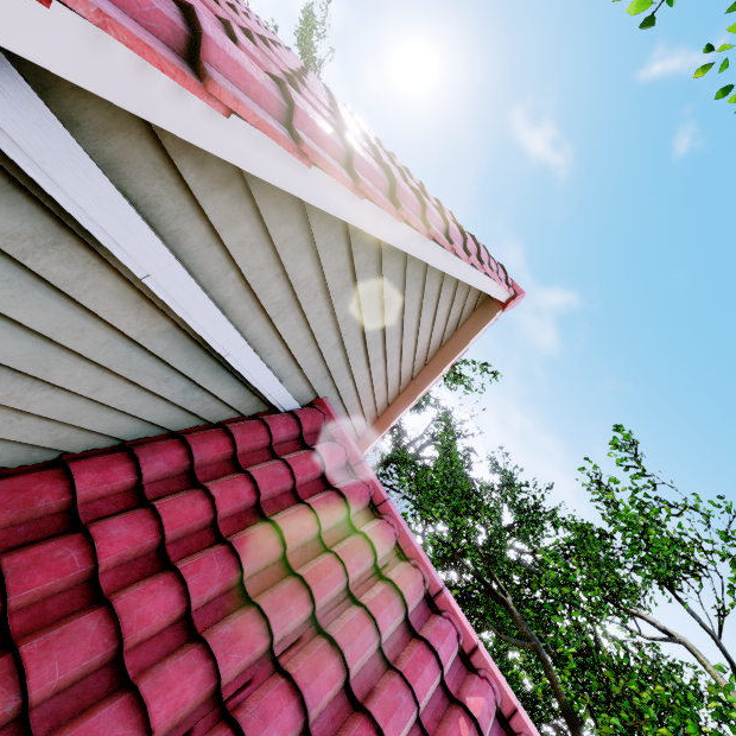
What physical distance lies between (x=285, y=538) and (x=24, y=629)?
5.50 feet

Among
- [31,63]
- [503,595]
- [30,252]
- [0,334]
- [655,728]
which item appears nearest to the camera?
[31,63]

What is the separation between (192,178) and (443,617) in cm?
420

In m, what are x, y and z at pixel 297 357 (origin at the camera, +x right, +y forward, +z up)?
(-0.67, 3.58, 0.10)

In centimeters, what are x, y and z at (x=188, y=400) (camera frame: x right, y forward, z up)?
(-149, 313, -27)

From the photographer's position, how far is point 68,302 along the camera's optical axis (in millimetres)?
1844

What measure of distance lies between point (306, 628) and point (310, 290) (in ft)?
8.71

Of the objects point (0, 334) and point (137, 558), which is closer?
point (0, 334)

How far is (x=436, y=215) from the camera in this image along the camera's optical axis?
277 centimetres

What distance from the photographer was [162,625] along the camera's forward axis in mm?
2473

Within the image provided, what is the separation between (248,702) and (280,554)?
960mm

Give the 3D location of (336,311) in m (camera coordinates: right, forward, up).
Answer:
(-0.27, 3.30, 0.50)

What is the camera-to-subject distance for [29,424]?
234cm

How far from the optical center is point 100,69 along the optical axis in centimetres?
103

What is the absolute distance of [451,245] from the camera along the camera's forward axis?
2938 mm

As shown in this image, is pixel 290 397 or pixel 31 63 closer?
pixel 31 63

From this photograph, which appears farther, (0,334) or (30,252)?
(0,334)

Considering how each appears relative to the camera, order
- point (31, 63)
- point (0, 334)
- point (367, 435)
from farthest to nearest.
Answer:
point (367, 435) > point (0, 334) > point (31, 63)

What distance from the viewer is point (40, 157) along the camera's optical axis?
4.22ft

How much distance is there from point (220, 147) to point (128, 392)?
194 centimetres

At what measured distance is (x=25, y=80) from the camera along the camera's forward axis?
1.13 m

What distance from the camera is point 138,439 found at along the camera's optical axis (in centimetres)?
317

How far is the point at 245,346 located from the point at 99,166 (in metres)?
1.55
